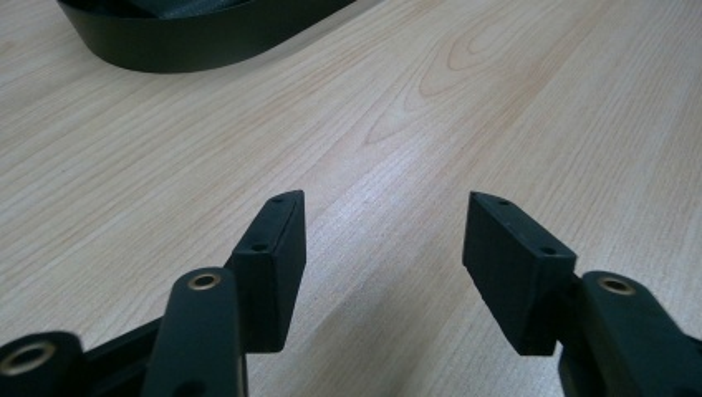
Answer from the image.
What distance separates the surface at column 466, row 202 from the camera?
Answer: 14.9 centimetres.
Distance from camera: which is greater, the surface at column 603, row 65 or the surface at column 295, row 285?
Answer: The surface at column 603, row 65.
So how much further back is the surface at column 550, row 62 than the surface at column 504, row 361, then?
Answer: 9.4 centimetres.
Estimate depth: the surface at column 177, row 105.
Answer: 18.5 centimetres.
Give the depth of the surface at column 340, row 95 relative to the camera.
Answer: 19.0 centimetres.
